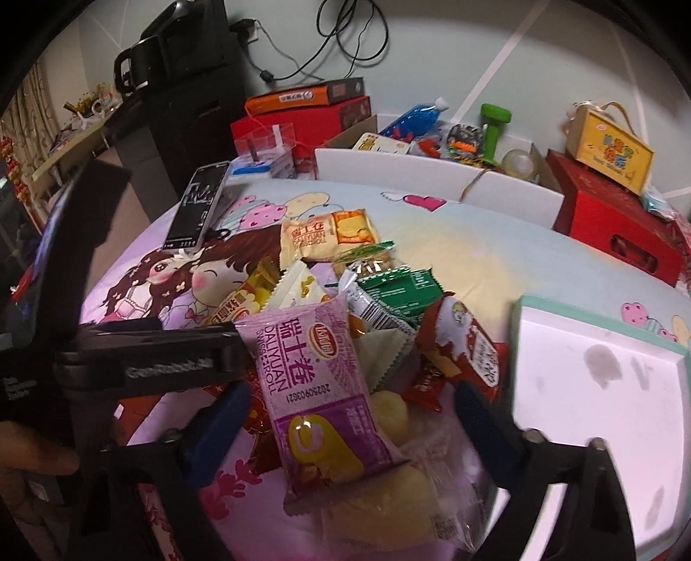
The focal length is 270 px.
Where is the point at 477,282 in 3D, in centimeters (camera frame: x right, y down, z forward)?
(11.9, -2.1, 22.9)

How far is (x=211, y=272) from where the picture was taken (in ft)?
0.862

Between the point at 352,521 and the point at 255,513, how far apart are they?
7.6 cm

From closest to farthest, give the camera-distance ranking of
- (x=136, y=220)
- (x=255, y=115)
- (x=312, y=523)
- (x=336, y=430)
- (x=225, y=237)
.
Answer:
(x=336, y=430), (x=312, y=523), (x=225, y=237), (x=255, y=115), (x=136, y=220)

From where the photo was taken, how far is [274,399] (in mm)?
107

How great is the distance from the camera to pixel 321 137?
473 millimetres

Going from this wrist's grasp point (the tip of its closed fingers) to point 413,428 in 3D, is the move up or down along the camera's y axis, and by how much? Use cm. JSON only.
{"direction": "down", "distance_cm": 4.5}

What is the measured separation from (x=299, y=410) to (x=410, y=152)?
1.714ft

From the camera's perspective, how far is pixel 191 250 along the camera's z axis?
0.298m

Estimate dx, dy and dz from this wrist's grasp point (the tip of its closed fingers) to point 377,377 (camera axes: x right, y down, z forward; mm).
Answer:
(15, 6, 22)

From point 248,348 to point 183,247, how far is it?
0.263 meters

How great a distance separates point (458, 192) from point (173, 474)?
0.416 metres

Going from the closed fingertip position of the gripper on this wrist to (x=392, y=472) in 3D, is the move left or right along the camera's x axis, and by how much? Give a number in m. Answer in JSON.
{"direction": "right", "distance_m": 0.019}

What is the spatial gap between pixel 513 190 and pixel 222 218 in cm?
42.6

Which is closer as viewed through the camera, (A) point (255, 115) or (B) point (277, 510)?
(B) point (277, 510)

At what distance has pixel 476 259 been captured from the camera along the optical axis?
0.248 m

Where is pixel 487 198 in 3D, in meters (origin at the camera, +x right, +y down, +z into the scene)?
(0.200, -0.154, 0.327)

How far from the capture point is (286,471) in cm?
9.7

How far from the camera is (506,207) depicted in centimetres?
32.1

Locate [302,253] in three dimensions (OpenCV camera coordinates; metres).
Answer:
(-0.044, -0.048, 0.244)

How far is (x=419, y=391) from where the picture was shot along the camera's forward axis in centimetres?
16.3

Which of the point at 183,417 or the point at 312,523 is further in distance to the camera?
the point at 183,417

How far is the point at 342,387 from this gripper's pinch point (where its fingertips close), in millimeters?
22

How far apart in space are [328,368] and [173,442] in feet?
0.227

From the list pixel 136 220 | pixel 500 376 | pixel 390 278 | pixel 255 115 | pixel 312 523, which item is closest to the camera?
pixel 312 523

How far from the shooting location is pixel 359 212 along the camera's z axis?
0.261 metres

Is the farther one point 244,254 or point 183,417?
point 244,254
